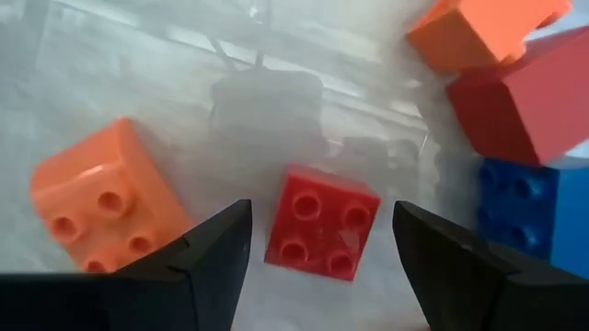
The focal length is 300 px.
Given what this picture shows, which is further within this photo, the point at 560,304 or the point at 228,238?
the point at 228,238

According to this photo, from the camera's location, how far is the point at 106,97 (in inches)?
4.20

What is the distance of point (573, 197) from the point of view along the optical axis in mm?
88

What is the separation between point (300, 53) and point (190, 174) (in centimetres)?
6.0

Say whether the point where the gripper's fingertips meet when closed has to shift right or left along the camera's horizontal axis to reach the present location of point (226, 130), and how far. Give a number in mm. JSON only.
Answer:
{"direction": "left", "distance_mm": 35}

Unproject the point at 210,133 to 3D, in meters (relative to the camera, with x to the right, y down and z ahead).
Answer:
(-0.031, -0.011, 0.111)

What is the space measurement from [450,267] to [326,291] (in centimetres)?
6.3

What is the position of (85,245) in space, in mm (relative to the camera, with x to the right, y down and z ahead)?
(-67, 26, 95)

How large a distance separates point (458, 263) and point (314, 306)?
0.237 feet

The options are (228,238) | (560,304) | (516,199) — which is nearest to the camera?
(560,304)

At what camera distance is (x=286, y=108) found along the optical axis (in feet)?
0.362

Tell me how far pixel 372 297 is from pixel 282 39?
0.361ft

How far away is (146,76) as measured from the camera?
0.106 metres

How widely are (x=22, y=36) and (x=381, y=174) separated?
0.450 feet

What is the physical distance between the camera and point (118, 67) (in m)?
0.105

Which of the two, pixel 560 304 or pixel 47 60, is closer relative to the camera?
pixel 560 304

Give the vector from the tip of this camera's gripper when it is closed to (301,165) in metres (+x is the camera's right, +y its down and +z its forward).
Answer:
(-0.008, -0.018, 0.005)

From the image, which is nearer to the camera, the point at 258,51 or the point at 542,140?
the point at 542,140

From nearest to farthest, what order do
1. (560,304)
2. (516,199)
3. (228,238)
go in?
(560,304), (228,238), (516,199)

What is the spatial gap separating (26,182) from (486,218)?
0.579 ft

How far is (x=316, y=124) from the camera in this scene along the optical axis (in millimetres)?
112

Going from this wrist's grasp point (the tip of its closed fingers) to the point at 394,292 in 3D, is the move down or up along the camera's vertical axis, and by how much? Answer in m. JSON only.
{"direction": "down", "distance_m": 0.036}

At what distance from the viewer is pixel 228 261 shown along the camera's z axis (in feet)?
0.258

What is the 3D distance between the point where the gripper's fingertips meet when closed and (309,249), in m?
0.017

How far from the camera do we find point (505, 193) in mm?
104

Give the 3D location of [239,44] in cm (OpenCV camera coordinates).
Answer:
(-1.9, -4.3, 10.6)

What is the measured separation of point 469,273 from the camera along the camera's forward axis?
0.221 ft
